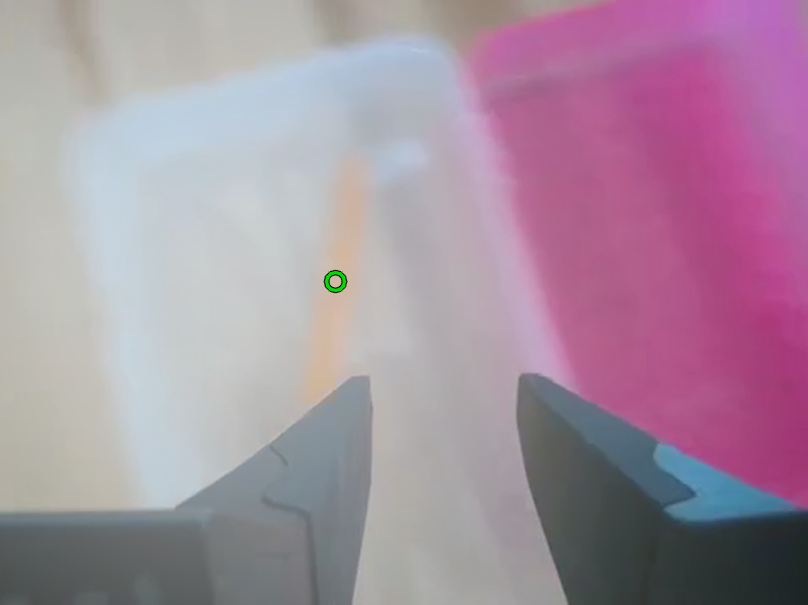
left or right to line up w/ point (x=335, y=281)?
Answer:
left
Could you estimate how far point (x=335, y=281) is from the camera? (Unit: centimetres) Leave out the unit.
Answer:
21.6
